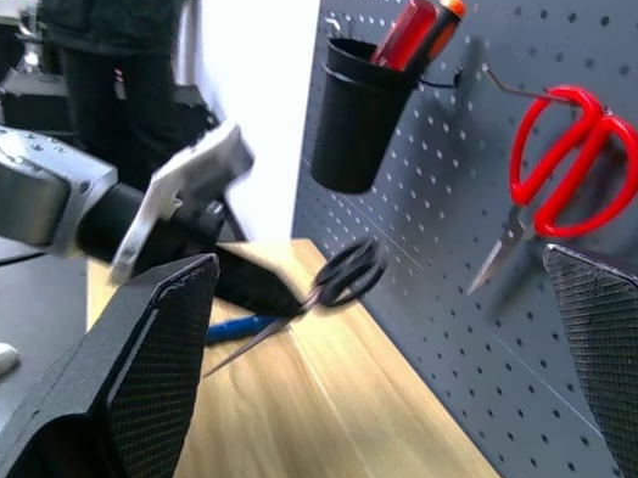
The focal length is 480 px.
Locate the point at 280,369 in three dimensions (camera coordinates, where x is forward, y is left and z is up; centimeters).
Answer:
(45.9, 3.6, -12.4)

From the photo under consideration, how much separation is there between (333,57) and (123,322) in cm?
33.7

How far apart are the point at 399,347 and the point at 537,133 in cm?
27.8

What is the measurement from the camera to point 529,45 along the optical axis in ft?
1.052

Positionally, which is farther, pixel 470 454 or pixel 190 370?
pixel 470 454

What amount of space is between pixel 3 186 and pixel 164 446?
0.247 m

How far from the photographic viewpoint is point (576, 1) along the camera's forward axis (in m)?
0.286

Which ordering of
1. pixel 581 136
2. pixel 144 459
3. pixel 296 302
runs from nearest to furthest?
pixel 144 459 → pixel 581 136 → pixel 296 302

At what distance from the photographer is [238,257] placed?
28.8 cm

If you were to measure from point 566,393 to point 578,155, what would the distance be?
0.535 feet

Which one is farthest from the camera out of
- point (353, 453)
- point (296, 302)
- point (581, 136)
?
point (353, 453)

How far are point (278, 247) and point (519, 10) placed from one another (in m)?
0.439

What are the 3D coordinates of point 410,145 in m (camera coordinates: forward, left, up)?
(0.456, -0.089, 0.090)

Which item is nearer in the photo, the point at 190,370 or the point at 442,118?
the point at 190,370

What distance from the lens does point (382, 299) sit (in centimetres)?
54.0

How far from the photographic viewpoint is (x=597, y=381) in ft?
0.277

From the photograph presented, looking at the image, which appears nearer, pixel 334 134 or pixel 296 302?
pixel 296 302

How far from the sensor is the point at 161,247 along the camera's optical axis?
0.277m

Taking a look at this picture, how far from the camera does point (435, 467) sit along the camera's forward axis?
1.231 ft

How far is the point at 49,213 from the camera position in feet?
0.899

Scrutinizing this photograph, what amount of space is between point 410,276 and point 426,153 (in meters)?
0.126

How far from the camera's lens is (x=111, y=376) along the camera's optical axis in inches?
2.47

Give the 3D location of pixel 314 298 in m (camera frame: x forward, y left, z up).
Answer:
(0.325, 0.002, -0.040)
